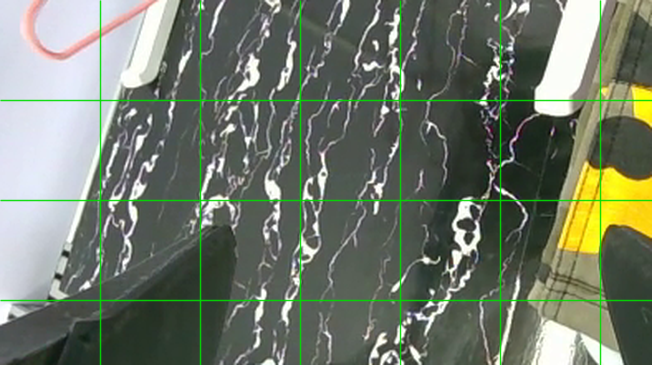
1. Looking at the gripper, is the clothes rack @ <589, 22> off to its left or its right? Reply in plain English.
Right, as far as I can tell.
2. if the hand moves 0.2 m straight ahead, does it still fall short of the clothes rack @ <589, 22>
Yes.
